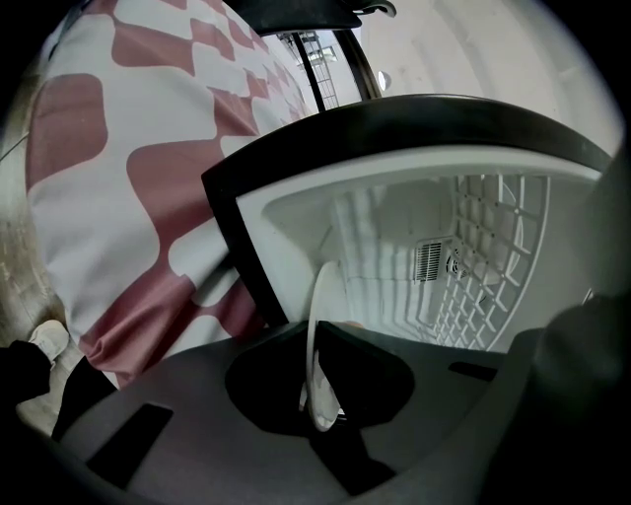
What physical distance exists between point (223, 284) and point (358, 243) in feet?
0.774

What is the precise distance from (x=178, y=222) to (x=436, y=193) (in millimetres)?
328

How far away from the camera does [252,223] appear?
0.242 ft

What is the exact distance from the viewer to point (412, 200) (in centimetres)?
21.9

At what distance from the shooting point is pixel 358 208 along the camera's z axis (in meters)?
0.248

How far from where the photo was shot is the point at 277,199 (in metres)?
0.066

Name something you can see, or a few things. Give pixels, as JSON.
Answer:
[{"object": "plate", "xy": [328, 296]}, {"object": "white wire shelf", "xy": [488, 257]}]

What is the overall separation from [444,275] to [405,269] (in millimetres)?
84

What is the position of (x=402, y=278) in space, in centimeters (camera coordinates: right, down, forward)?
(18.6, 5.9, 28.6)

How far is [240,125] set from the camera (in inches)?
4.96

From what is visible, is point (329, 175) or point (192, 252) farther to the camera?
point (192, 252)

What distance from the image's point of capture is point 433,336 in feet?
0.874

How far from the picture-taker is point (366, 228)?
0.260m

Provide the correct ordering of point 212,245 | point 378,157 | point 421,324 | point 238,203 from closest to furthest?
point 378,157 → point 238,203 → point 212,245 → point 421,324

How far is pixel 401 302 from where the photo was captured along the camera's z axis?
31.0 centimetres

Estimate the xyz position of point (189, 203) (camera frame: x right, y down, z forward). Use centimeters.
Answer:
(-8.5, -3.2, 8.1)

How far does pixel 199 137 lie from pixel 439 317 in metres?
0.469

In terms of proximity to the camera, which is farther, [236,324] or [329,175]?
[236,324]
